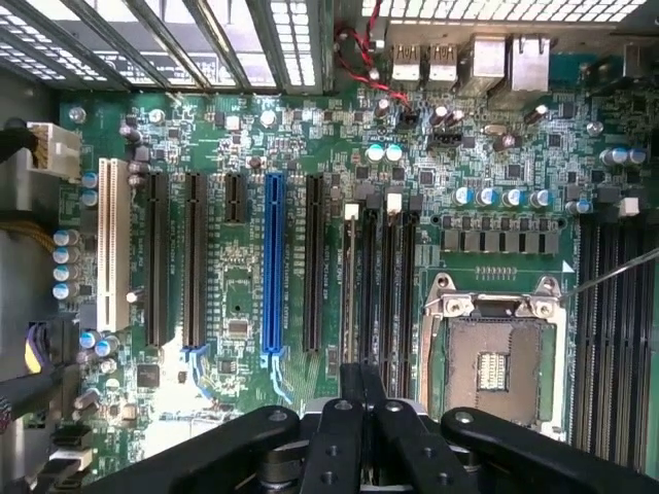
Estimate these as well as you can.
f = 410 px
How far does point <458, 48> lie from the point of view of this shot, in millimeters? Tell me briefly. Around 194 mm.
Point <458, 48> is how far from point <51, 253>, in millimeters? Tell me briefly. Somewhere around 229 mm.
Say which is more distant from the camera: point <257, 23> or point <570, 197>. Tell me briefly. Point <570, 197>.
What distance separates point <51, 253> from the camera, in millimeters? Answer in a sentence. The depth is 208 mm.
